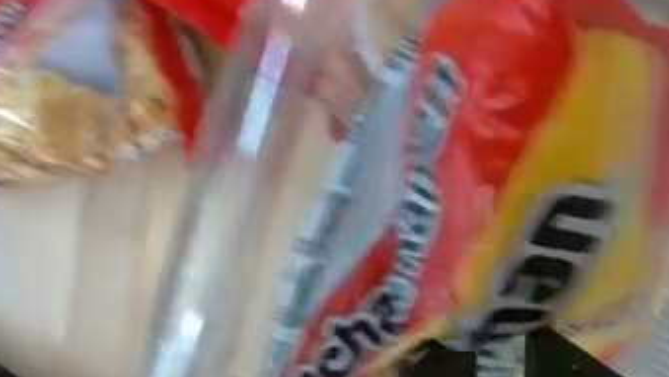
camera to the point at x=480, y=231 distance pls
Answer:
Approx. 3.5 in
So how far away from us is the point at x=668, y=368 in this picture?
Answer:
Approx. 6.7 in
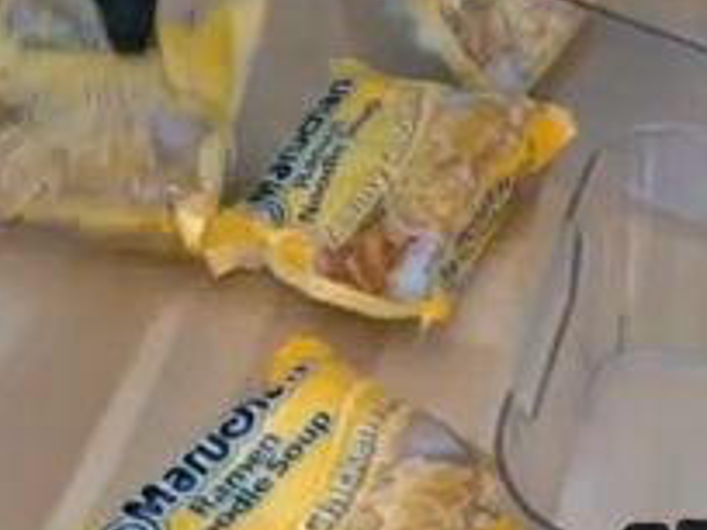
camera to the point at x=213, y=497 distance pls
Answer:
Approx. 15.0 in
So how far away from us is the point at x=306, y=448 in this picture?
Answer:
Approx. 15.3 in
